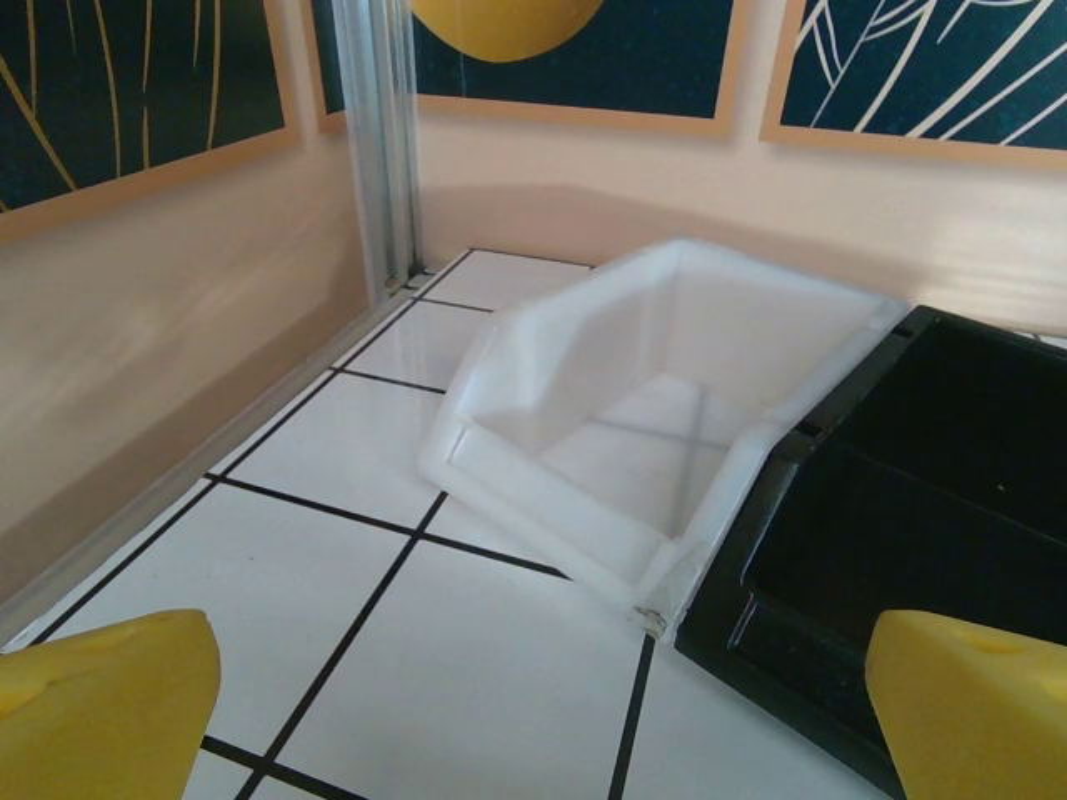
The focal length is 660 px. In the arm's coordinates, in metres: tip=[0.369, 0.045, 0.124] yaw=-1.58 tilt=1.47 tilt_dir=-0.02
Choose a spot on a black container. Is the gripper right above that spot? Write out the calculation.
Black container: pixel (912, 492)
Going straight down, the gripper lands: below the image
Offset right in the image: about 0.174 m
Offset up in the image: about 0.169 m
Image right, in the arm's axes = (cos(yaw), sin(yaw)) = (cos(-1.58), sin(-1.58)) = (-0.009, -1.000)
Image up, in the arm's axes = (-sin(yaw), cos(yaw)) = (1.000, -0.009)
Move = offset right * image right + offset up * image up = 0.174 * (-0.009, -1.000) + 0.169 * (1.000, -0.009) = (0.167, -0.176) m
Target = tip + move = (0.369, 0.045) + (0.167, -0.176) = (0.536, -0.131) m
Distance to move = sqrt(0.167^2 + (-0.176)^2) = 0.243 m
Lined up (within 0.02 m)? 0.243 >= 0.02, so no
